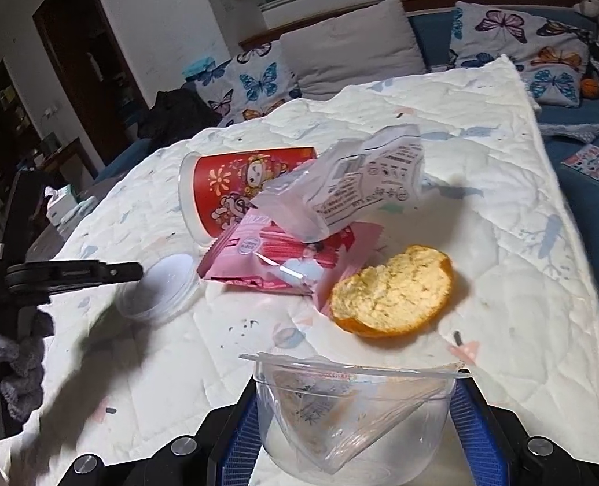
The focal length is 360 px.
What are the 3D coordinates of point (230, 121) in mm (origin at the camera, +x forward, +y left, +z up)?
(1741, 367, 622)

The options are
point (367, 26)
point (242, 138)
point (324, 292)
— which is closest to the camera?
point (324, 292)

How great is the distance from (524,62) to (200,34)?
5.556ft

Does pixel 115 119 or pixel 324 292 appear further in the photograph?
pixel 115 119

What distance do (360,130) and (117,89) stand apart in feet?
11.910

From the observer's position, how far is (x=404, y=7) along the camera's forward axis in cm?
144.0

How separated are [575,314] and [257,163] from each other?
0.839ft

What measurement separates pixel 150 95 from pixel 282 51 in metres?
1.100

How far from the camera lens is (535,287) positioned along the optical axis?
175 mm

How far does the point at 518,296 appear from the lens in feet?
0.578

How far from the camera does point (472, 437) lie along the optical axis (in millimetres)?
75

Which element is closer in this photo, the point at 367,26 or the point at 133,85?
the point at 367,26

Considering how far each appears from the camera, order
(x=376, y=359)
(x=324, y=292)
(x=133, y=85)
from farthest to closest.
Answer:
(x=133, y=85) → (x=324, y=292) → (x=376, y=359)

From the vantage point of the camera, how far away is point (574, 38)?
935mm

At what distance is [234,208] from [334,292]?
0.127 m

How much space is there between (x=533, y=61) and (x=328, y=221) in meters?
1.379

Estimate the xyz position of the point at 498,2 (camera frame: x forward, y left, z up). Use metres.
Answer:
(1.266, -0.890, 1.248)

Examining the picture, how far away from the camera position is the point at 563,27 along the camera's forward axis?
0.954 meters

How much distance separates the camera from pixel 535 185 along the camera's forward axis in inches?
9.45

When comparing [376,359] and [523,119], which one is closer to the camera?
[376,359]

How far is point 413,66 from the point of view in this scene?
133.7 centimetres

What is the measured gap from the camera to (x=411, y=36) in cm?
129.7

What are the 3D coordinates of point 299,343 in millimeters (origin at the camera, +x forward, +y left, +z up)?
(215, 1, -62)
